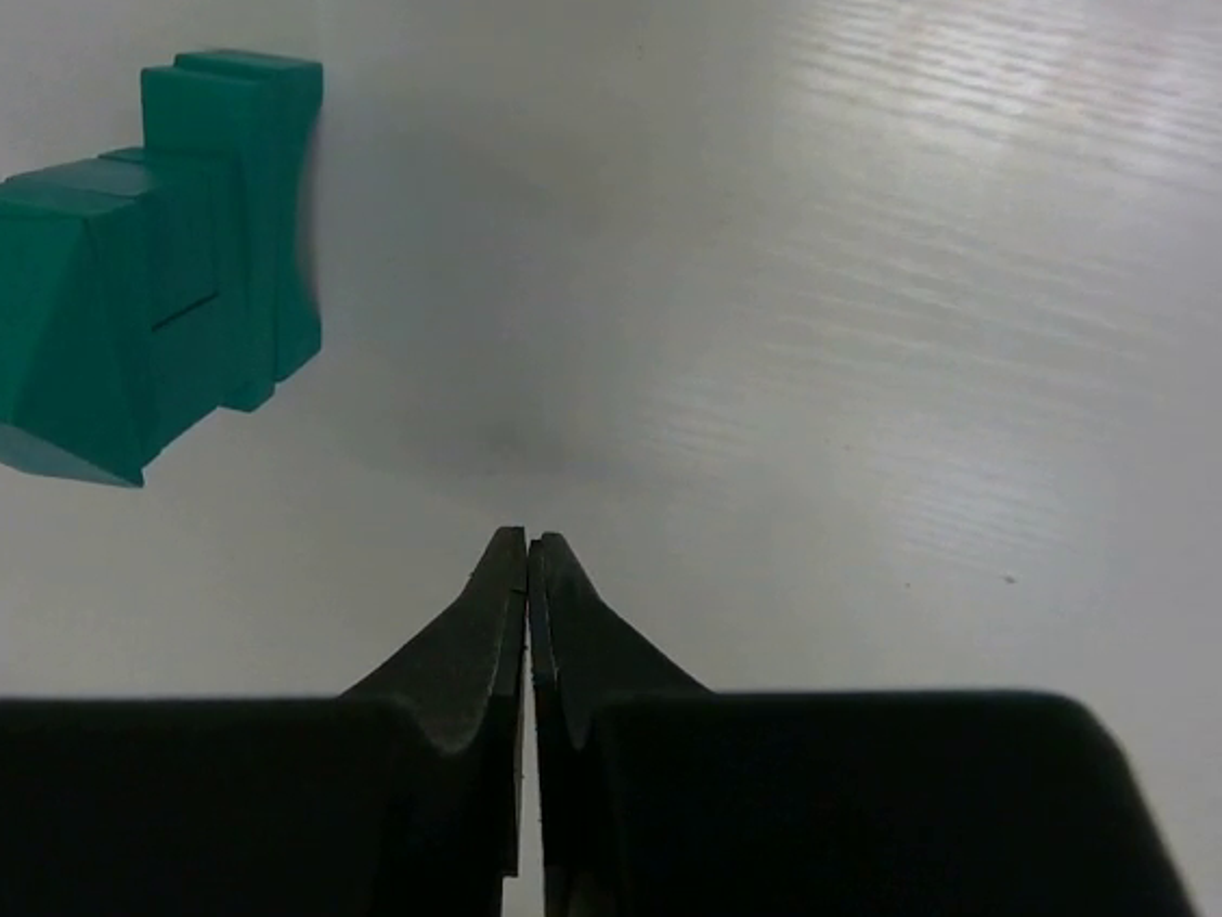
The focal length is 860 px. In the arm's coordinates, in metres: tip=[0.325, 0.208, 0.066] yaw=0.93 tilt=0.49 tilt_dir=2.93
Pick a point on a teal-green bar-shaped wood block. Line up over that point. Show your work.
Teal-green bar-shaped wood block: at (111, 295)
Going straight down, the gripper lands at: (599, 378)
Gap right in the picture ≈ -0.072 m
Gap up in the picture ≈ 0.041 m
Picture right, in the arm's axes = (cos(yaw), sin(yaw)) = (cos(0.93), sin(0.93)) = (0.598, 0.802)
Picture up, in the arm's axes = (-sin(yaw), cos(yaw)) = (-0.802, 0.598)
Move = gap right × picture right + gap up × picture up = -0.072 × (0.598, 0.802) + 0.041 × (-0.802, 0.598) = (-0.076, -0.033) m
Goal = tip + move = (0.325, 0.208) + (-0.076, -0.033) = (0.249, 0.175) m
Length of the move = √((-0.076)² + (-0.033)²) = 0.083 m
Already lined up (within 0.02 m)? 0.083 ≥ 0.02, so no
